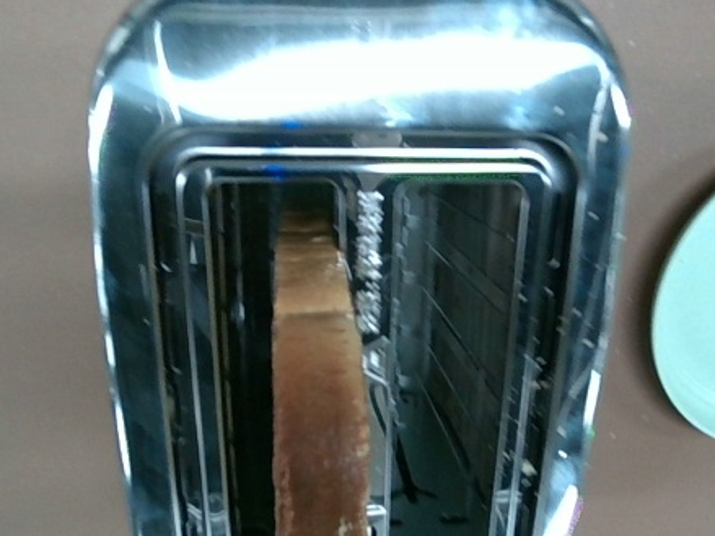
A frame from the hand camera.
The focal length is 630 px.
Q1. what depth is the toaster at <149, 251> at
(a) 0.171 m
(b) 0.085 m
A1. (a)

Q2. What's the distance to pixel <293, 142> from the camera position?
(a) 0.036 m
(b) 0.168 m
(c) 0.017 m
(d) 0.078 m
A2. (b)

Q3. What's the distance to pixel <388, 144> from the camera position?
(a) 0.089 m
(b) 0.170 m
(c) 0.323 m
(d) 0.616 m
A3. (b)

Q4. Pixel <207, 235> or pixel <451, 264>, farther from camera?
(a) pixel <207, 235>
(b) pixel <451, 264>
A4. (b)

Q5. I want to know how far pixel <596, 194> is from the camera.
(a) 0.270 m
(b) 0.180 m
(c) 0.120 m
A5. (b)

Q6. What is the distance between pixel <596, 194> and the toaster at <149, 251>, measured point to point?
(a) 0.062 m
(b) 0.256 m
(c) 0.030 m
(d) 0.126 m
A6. (d)

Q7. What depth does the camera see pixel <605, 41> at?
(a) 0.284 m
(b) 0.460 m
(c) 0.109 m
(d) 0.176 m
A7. (d)

